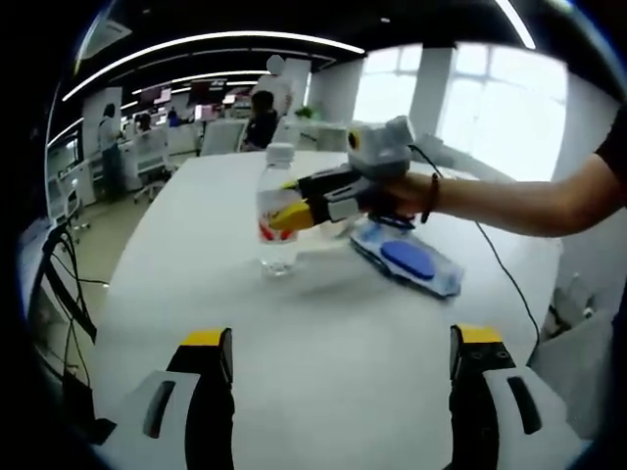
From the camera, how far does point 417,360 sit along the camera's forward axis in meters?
0.20

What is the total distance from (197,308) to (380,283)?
10.38 inches

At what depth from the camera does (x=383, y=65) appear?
292.0 centimetres

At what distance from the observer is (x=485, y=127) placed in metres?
1.75

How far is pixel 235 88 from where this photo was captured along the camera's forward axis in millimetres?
4140

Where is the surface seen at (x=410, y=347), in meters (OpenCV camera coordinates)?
(0.095, 0.131, 0.221)

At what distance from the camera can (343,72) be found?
4.03 m

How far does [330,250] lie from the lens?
35.9 cm

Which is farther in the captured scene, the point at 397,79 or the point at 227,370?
the point at 397,79

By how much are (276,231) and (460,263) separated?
0.37 m

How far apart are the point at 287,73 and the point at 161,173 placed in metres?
4.39

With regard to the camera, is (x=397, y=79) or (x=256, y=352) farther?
(x=397, y=79)

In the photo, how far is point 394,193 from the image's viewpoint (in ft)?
0.84

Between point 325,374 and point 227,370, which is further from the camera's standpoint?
point 325,374

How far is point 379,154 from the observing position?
221 millimetres

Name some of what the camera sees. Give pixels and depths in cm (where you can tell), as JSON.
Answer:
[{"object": "white table", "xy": [323, 323], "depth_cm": 23.7}, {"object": "dark cable", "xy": [506, 270]}, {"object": "clear water bottle", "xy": [278, 257]}]

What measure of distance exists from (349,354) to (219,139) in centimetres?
163.5

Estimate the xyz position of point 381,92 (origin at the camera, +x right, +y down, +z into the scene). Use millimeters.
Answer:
(923, -2865, 3193)
